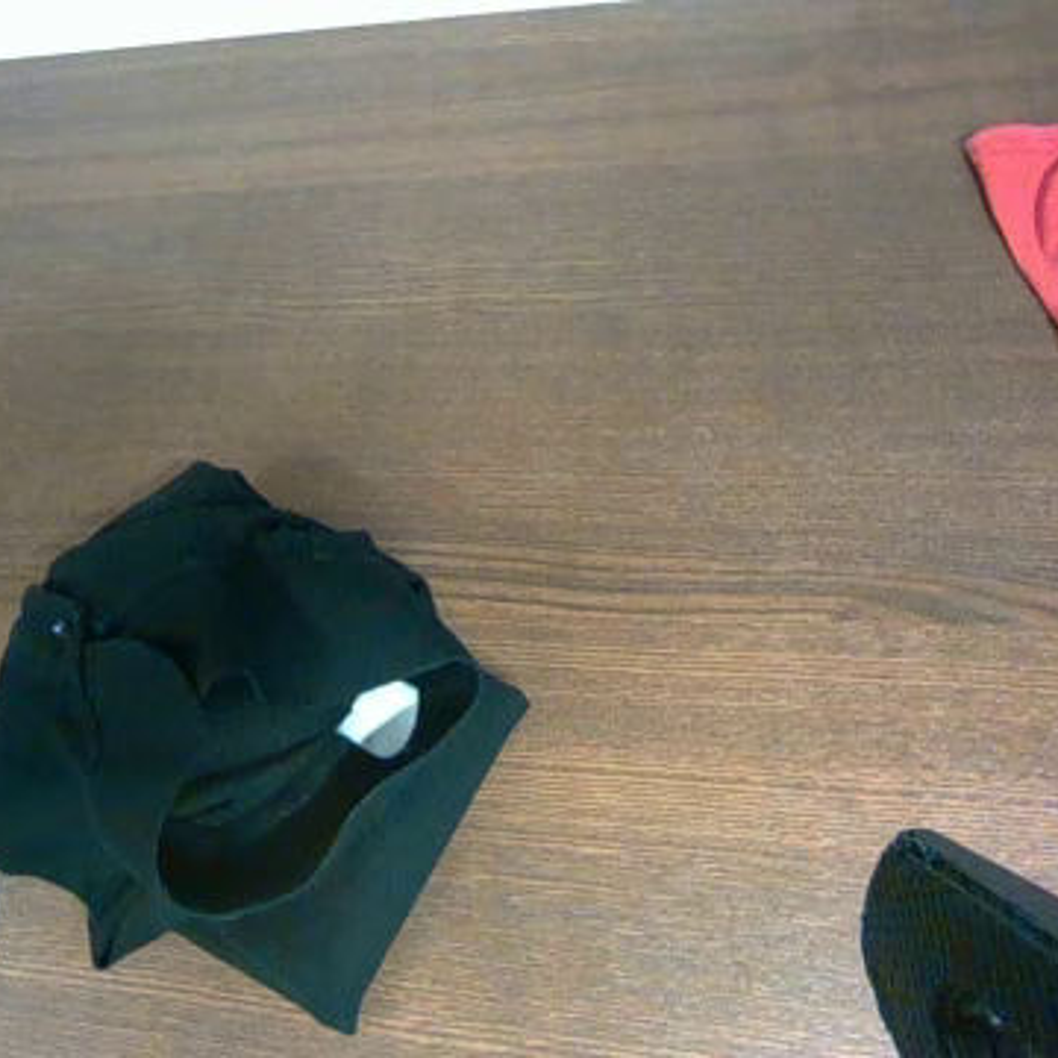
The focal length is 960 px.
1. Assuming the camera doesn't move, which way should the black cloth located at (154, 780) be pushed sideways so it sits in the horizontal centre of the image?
right
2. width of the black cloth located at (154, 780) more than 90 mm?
Yep
